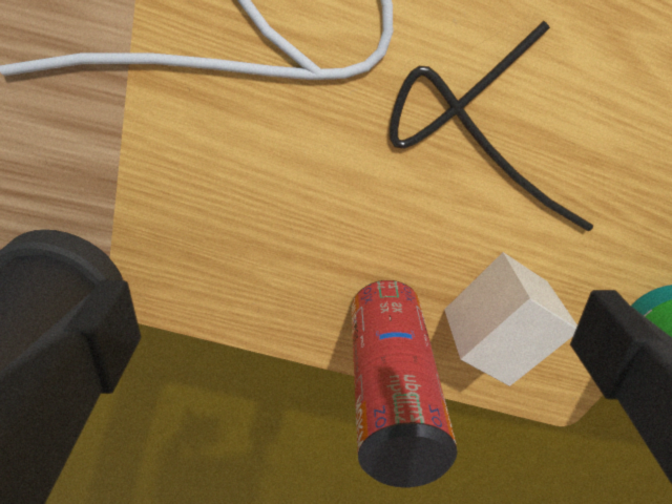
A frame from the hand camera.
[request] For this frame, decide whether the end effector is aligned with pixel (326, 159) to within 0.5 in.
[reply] No.
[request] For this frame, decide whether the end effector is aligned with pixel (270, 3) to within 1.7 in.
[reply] No.
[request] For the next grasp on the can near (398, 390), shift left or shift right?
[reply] Should be right.
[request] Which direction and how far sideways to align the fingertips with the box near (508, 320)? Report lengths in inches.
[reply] Something like 4.2 in right.
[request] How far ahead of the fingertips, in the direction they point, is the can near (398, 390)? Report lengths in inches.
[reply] It's 3.5 in.
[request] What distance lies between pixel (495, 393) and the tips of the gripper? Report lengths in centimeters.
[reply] Approximately 34.7 cm.
